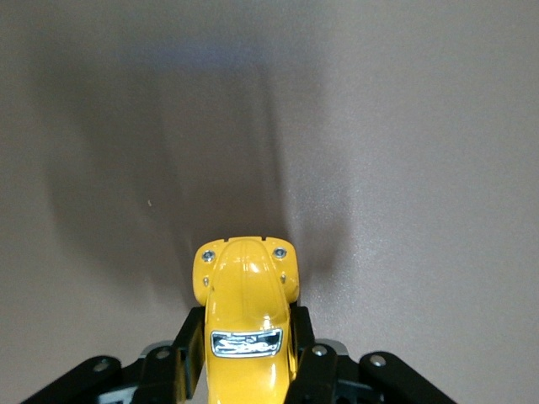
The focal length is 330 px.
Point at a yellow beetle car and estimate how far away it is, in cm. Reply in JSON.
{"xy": [246, 278], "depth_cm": 12.9}
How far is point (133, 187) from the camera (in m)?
0.15
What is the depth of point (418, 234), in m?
0.15
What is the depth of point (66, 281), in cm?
15.8
